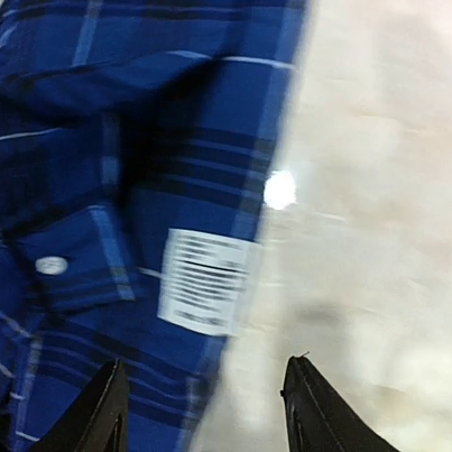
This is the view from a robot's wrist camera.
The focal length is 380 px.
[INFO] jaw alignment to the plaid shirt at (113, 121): 1.7 in left, then 1.5 in up
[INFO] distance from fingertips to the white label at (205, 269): 3.6 in
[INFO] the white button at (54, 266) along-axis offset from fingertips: 3.5 in
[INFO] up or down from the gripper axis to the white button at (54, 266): down
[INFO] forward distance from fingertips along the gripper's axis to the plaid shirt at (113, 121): 4.4 in
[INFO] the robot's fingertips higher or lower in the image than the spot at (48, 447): higher
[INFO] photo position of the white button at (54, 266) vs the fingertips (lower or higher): higher
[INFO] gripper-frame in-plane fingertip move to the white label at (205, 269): 0.1 in right, then 1.1 in down
